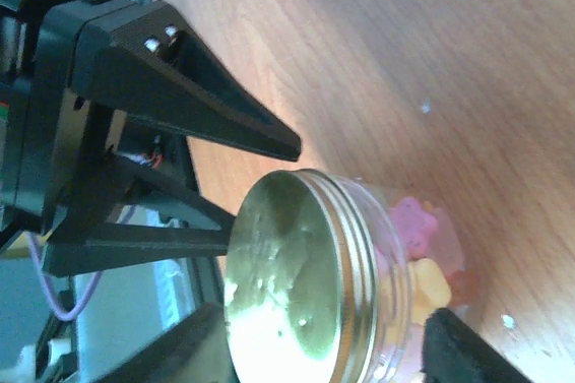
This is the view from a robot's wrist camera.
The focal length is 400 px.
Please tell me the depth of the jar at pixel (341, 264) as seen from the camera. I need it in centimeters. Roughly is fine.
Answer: 11 cm
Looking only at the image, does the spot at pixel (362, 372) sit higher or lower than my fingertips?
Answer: lower
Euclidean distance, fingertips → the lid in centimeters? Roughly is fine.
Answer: 3 cm
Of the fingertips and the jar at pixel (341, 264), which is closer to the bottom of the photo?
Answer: the fingertips
